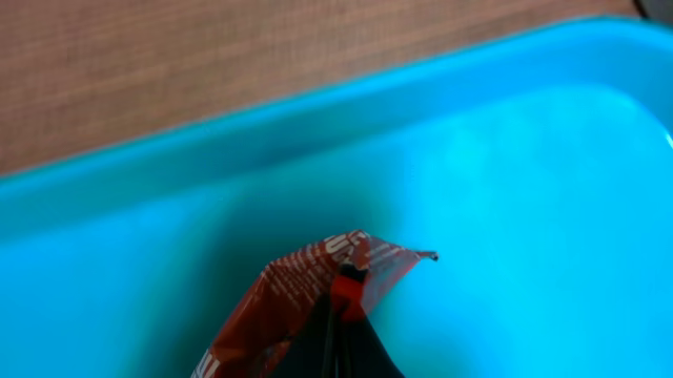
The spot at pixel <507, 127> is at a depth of 11 cm.
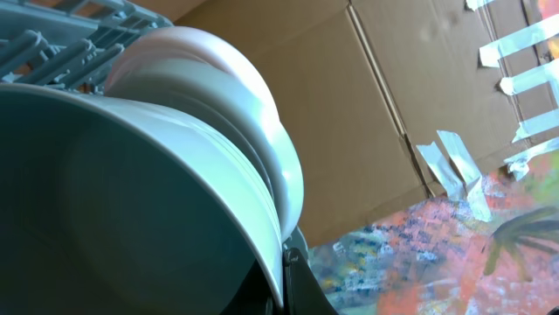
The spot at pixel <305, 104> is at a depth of 79 cm.
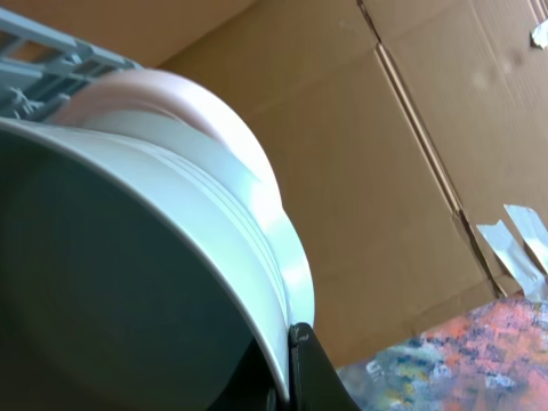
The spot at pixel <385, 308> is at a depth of 81 cm.
